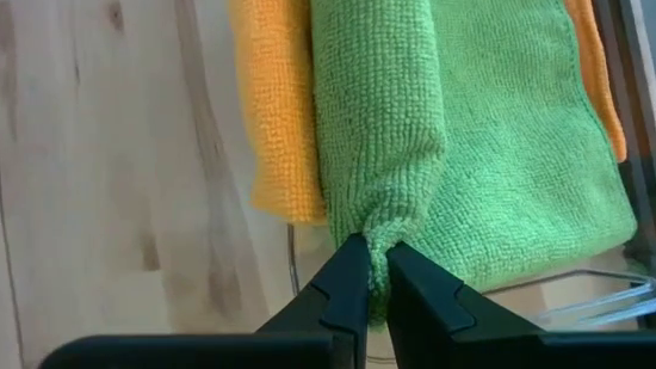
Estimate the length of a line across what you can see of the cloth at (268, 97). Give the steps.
True size ≈ 2.2 cm
Edges: (241, 99), (312, 94)
Size in pixels = √((312 − 241)² + (99 − 94)²) = 71 px
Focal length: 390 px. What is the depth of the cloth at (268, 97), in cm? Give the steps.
Distance = focal length × true size / size in pixels = 390 × 2.2 / 71 = 12.1 cm
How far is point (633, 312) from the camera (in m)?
0.220
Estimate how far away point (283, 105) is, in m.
0.118
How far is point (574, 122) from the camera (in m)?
0.170
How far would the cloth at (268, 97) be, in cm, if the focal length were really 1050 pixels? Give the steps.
Distance = focal length × true size / size in pixels = 1050 × 2.2 / 71 = 32.5 cm
